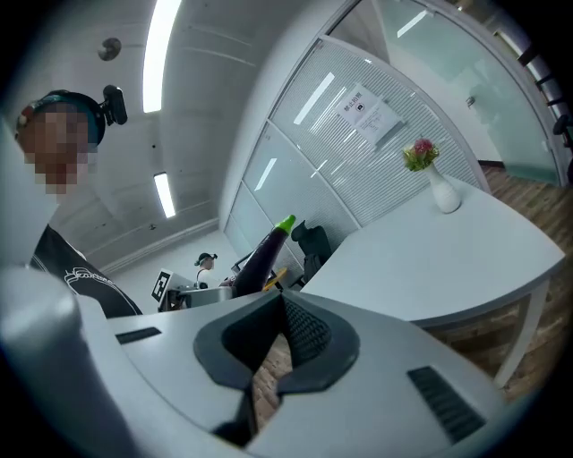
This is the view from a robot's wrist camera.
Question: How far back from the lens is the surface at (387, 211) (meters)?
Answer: Roughly 1.020 m

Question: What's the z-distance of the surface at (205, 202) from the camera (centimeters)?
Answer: Roughly 369.6 cm

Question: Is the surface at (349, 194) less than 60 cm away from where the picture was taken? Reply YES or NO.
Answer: NO

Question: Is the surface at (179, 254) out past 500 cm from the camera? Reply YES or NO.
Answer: NO

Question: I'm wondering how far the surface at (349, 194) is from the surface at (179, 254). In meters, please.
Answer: Roughly 4.467 m

